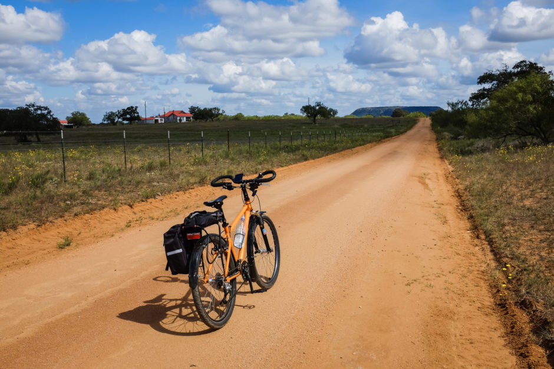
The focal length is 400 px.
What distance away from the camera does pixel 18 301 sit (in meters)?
4.76

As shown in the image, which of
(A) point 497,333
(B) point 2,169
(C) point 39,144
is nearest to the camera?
(A) point 497,333

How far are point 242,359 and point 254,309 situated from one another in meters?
1.00

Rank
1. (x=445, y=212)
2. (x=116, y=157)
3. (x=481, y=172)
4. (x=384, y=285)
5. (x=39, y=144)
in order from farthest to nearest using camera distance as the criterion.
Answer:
(x=39, y=144), (x=116, y=157), (x=481, y=172), (x=445, y=212), (x=384, y=285)

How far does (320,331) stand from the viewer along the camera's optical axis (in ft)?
13.6

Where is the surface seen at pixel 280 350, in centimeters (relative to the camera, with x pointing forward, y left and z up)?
(381, -4, -159)

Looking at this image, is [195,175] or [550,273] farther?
[195,175]

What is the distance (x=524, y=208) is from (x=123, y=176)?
11486 millimetres

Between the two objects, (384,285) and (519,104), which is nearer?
(384,285)

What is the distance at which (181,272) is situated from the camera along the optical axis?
3889 millimetres

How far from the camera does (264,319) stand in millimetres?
4379

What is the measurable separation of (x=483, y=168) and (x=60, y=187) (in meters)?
14.9

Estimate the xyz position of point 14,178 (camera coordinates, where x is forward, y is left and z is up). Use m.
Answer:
(10.64, 7.00, 0.17)

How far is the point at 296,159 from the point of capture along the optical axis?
22.0 m

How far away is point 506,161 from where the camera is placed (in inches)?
664

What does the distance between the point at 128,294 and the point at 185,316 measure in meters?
0.98

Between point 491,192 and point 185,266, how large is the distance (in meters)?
9.94

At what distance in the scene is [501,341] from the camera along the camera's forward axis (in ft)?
13.3

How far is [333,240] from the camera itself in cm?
718

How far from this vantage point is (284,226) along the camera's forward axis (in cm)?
801

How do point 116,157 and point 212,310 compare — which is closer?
point 212,310

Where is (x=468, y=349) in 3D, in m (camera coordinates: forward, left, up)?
(3.87, -1.86, -1.60)

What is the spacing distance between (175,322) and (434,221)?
6346mm
